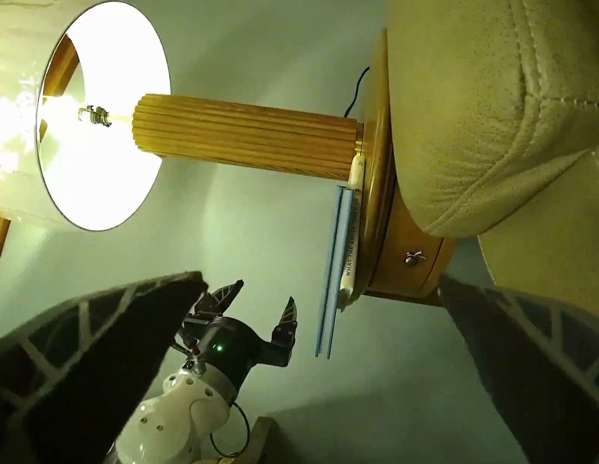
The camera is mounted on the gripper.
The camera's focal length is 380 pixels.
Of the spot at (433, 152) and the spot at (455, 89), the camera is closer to the spot at (455, 89).
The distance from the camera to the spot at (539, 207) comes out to 6.9 inches.
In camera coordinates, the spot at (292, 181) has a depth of 41.3 inches.
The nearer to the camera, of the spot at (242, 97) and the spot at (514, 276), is the spot at (514, 276).
